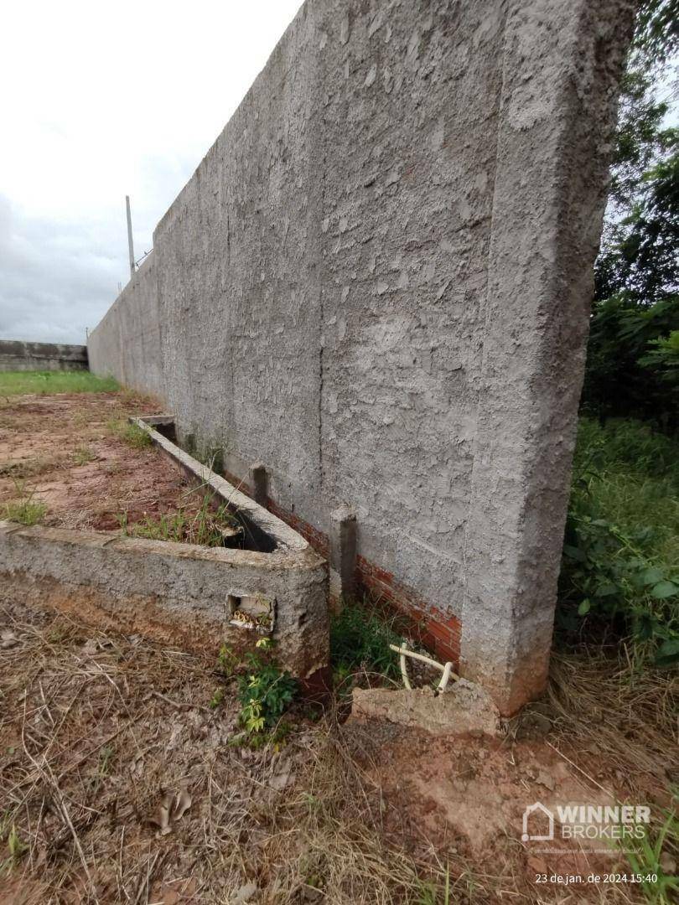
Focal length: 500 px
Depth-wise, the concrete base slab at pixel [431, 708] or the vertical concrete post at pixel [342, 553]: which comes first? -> The concrete base slab, by the look of it.
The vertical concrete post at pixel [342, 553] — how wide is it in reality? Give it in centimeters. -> My estimate is 10.7cm.
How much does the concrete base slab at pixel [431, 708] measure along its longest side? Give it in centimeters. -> About 44.6cm.
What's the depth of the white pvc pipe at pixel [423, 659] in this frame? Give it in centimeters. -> Looks like 168.4cm.
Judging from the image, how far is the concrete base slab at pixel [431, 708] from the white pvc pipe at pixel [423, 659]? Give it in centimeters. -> 18.1cm or so.
